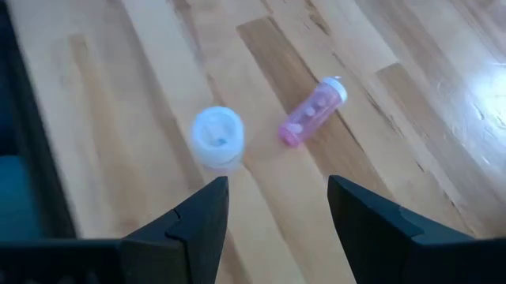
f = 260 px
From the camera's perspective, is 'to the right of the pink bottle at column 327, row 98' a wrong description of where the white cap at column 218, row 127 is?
yes

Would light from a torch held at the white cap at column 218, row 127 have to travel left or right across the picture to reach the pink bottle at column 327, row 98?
right

